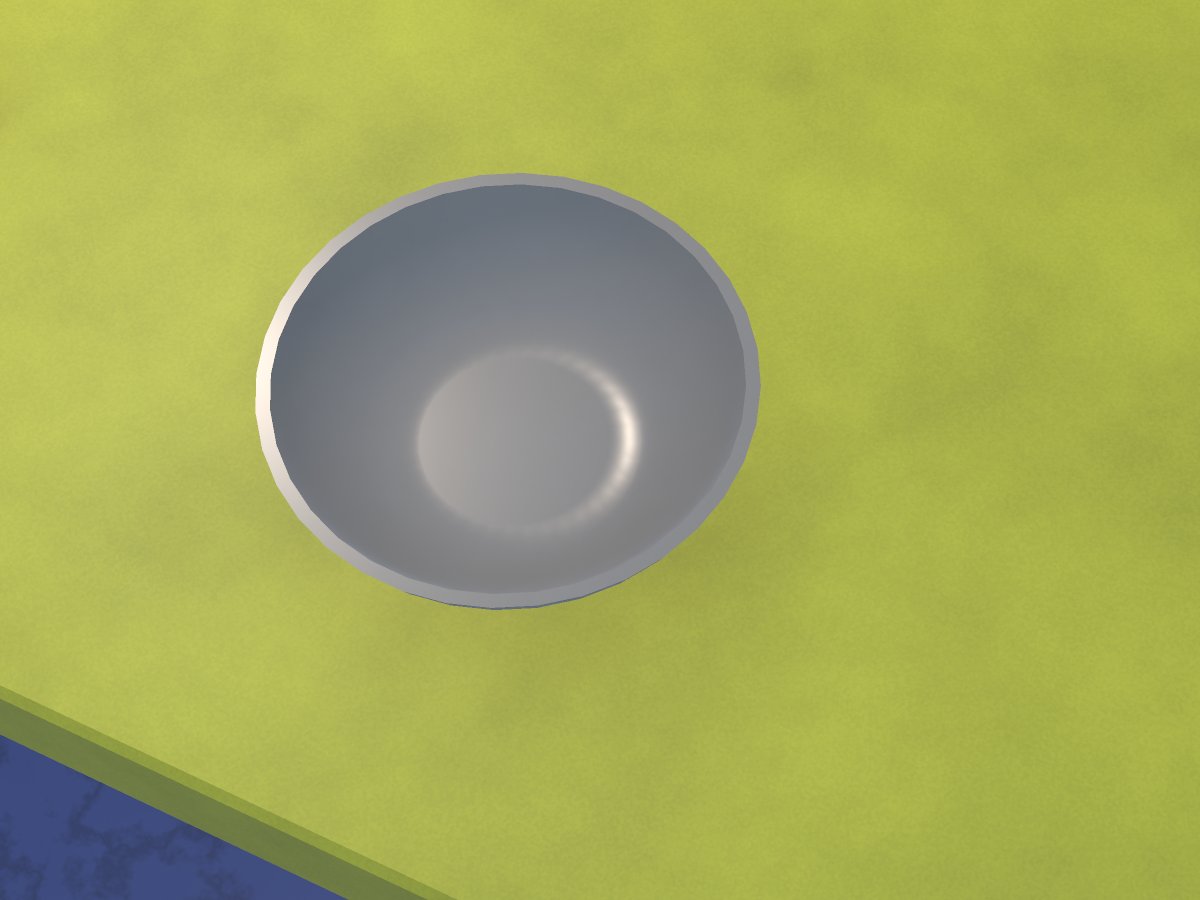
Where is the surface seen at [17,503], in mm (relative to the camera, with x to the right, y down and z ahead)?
(-124, 11, 542)

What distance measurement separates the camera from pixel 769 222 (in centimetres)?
57.3

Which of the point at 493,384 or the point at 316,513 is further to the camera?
the point at 493,384

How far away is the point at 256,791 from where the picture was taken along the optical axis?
20.02 inches

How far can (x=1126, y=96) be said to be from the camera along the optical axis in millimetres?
587

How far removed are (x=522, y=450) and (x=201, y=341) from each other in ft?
0.256

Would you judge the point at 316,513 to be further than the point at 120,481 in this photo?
No

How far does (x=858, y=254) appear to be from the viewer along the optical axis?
1.863 feet

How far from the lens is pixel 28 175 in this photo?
0.584 meters

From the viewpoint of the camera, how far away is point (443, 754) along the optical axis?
51.2 centimetres

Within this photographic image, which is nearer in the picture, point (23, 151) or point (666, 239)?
point (666, 239)

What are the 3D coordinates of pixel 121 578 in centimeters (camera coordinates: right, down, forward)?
(-10.0, 2.7, 53.3)

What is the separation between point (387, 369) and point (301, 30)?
0.334 ft

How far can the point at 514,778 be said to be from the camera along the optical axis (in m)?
0.509

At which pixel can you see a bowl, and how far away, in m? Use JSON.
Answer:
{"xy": [507, 390], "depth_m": 0.548}

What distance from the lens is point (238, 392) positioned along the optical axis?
554mm

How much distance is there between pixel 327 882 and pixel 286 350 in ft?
0.362

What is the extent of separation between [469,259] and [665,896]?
0.480 feet
